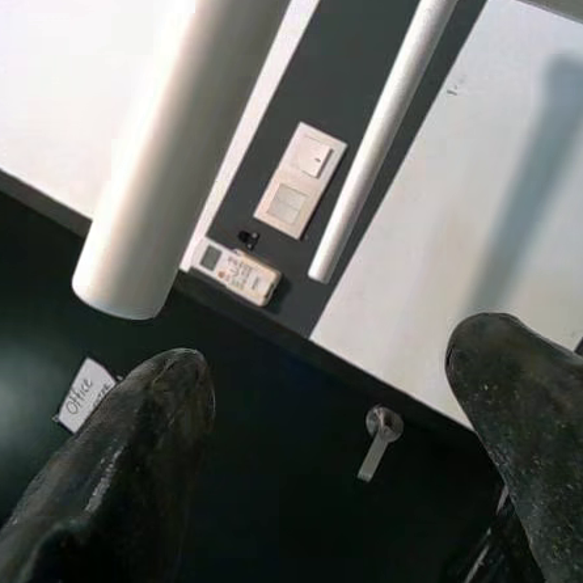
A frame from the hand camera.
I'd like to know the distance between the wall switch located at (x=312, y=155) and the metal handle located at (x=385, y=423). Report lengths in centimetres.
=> Around 43.6 cm.
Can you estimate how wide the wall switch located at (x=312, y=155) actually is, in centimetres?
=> Around 7.5 cm.
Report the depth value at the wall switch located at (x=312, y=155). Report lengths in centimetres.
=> Around 76.8 cm.
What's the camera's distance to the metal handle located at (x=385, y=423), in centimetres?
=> Around 85.1 cm.
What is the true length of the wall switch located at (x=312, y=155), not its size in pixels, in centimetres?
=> Around 15.1 cm.
